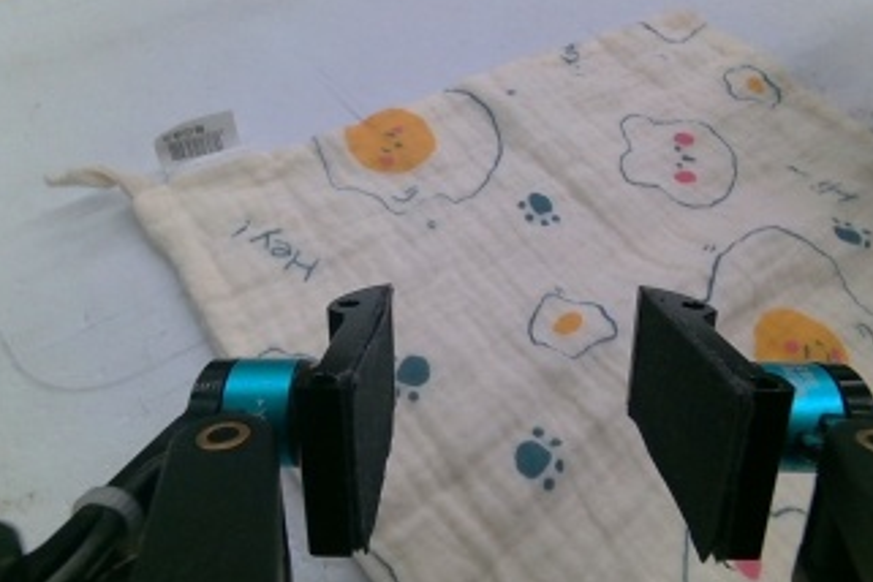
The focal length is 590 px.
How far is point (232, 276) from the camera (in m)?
0.20
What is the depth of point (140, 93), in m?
0.24
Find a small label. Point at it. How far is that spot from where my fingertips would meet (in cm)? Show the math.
Where the fingertips would meet: pixel (507, 343), depth: about 11.4 cm
Small label: pixel (202, 134), depth: about 23.0 cm
Ahead = object depth - fingertip depth = 23.0 - 11.4 = 11.6 cm
Right of the fingertips: about -10.9 cm
Down from the fingertips: about -7.4 cm
Total distance = sqrt(ahead^2 + right^2 + down^2) = sqrt(11.6^2 + (-10.9)^2 + (-7.4)^2) = 17.6 cm
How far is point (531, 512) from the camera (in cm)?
16.1
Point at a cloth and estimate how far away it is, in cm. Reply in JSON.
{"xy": [632, 161], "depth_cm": 24.7}
